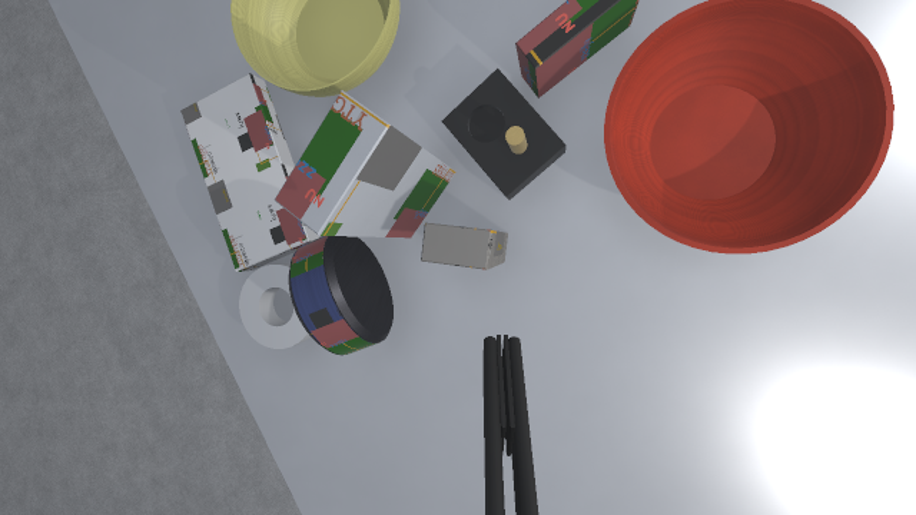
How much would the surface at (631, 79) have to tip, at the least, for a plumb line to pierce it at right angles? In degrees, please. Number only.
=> 64
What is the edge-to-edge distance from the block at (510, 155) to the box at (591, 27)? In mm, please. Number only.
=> 11
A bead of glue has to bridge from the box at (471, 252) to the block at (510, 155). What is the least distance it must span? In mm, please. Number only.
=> 24
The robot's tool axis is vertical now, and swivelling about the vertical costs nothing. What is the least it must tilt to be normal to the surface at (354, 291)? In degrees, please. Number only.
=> 90
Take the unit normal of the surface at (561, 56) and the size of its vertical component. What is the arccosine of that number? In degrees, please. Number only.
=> 89
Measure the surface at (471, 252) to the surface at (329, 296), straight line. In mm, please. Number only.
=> 94
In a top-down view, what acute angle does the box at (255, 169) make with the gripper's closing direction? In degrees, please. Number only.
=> 69
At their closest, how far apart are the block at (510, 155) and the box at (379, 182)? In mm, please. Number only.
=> 16
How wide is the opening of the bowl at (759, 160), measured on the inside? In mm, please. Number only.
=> 141
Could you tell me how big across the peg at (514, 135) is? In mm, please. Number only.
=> 12
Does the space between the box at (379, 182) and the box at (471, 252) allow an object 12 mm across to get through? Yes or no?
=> Yes
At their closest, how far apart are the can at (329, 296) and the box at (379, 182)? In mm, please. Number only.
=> 17
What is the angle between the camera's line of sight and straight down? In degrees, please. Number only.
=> 13
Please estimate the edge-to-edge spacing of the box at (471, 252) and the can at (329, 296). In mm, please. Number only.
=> 58
